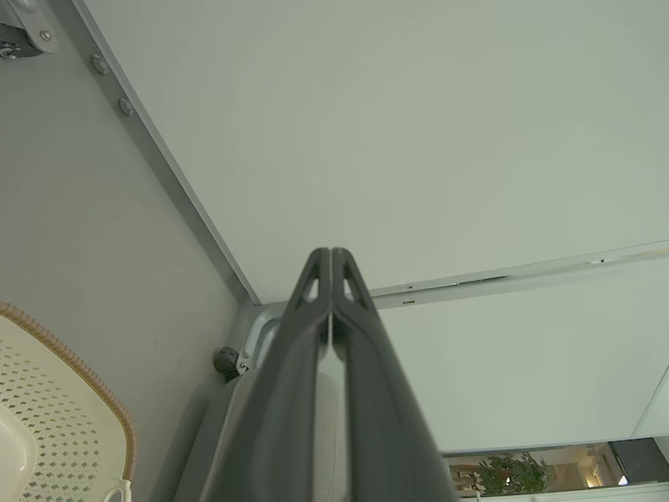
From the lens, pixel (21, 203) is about 43.3cm away.
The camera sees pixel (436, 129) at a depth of 60.6cm.
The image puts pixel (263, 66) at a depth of 54.7cm.
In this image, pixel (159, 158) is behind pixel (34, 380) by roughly 38.2cm.
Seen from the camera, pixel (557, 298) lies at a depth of 82.9cm.
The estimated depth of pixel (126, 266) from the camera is 59.1cm.
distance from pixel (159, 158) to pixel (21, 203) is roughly 32.4cm
